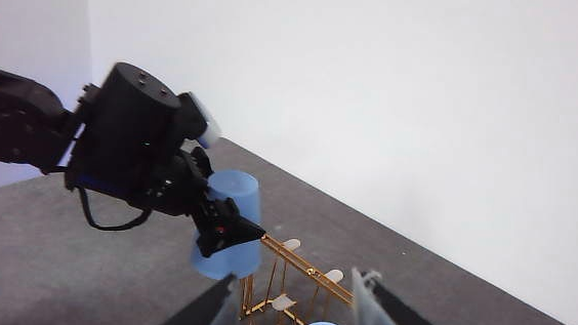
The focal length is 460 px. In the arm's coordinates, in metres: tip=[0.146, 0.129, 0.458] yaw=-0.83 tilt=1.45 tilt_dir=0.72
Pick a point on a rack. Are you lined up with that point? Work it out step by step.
Rack: at (278, 305)
Where the gripper would land, going straight down: below the picture
Gap right in the picture: about 0.029 m
Gap up in the picture: about 0.326 m
Picture right, in the arm's axes = (cos(yaw), sin(yaw)) = (cos(-0.83), sin(-0.83)) = (0.675, -0.738)
Picture up, in the arm's axes = (-sin(yaw), cos(yaw)) = (0.738, 0.675)
Move = gap right * picture right + gap up * picture up = 0.029 * (0.675, -0.738) + 0.326 * (0.738, 0.675) = (0.260, 0.199) m
New position = tip + move = (0.146, 0.129) + (0.260, 0.199) = (0.406, 0.328) m
Distance to move = sqrt(0.260^2 + 0.199^2) = 0.327 m
Lined up (within 0.02 m)? 0.327 >= 0.02, so no
